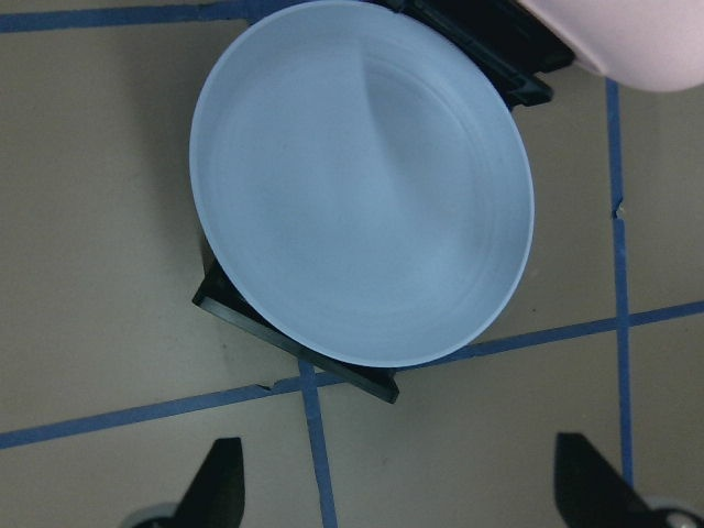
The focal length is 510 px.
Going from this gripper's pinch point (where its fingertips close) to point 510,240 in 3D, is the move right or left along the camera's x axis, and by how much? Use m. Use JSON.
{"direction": "right", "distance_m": 0.078}

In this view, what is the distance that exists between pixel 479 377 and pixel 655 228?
17.0 centimetres

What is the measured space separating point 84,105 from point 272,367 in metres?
0.188

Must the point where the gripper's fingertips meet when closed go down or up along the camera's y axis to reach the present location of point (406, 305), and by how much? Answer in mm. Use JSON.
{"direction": "up", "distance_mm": 34}

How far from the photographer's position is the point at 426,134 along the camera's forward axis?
0.999ft

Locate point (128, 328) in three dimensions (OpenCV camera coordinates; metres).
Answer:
(-0.135, 0.037, 0.305)

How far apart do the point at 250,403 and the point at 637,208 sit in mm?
302

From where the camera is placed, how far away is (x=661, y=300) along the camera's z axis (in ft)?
1.252

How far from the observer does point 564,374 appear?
373mm

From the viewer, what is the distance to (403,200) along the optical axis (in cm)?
31.3

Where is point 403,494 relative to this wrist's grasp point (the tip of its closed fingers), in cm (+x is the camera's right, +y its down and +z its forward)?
(2.2, 10.4, 19.9)

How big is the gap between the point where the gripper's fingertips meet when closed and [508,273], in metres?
0.163

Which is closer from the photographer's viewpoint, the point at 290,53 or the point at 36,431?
the point at 290,53

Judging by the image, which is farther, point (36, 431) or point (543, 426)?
point (543, 426)

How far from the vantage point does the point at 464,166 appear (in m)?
0.305

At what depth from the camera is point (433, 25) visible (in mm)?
277

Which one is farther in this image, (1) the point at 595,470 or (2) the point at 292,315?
(2) the point at 292,315

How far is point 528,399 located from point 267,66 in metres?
0.284

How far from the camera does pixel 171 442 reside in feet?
1.053

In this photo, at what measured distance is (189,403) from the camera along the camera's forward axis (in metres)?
0.319

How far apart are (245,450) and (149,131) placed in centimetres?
20.6

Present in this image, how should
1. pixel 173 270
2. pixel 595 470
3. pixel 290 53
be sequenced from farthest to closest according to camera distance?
pixel 173 270 > pixel 290 53 > pixel 595 470

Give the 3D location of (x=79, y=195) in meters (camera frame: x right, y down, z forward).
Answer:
(-0.156, -0.040, 0.288)

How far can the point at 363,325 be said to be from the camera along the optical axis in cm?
30.0

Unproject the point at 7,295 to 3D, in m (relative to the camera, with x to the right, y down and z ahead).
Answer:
(-0.196, 0.017, 0.287)

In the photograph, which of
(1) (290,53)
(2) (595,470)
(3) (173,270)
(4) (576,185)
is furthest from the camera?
(4) (576,185)

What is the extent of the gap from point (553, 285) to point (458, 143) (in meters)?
0.131
